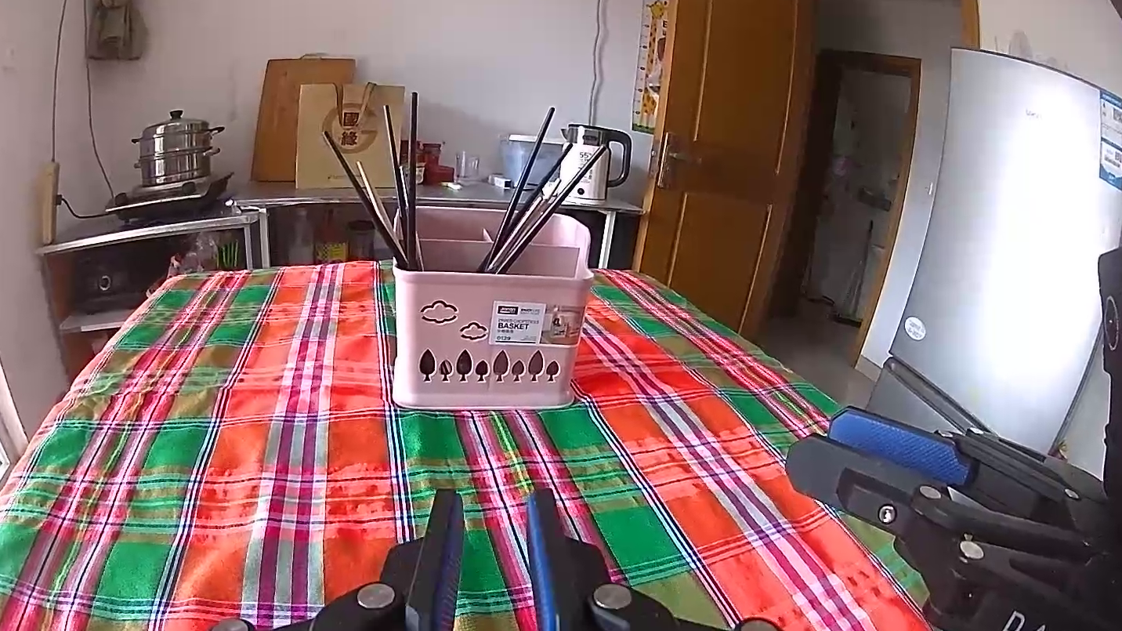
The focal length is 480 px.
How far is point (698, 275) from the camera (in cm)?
161.7
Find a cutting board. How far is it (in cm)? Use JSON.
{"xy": [284, 75], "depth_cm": 124.4}
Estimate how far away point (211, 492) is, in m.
0.26
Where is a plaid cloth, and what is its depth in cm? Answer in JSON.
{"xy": [232, 461], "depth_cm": 28.4}
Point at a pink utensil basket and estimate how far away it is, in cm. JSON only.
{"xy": [480, 341], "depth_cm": 35.4}
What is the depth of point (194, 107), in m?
1.20
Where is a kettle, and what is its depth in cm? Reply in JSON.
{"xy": [584, 135], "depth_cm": 125.2}
